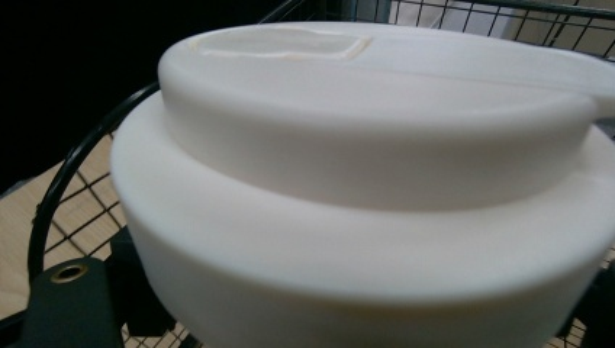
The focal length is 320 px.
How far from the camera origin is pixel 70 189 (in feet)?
0.969

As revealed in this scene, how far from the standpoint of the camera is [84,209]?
27.8cm

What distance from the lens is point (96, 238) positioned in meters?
0.257

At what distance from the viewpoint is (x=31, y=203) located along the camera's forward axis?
28.4 cm

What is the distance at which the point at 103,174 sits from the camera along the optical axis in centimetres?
30.9

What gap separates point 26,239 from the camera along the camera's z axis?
25.8 centimetres

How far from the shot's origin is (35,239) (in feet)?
0.289
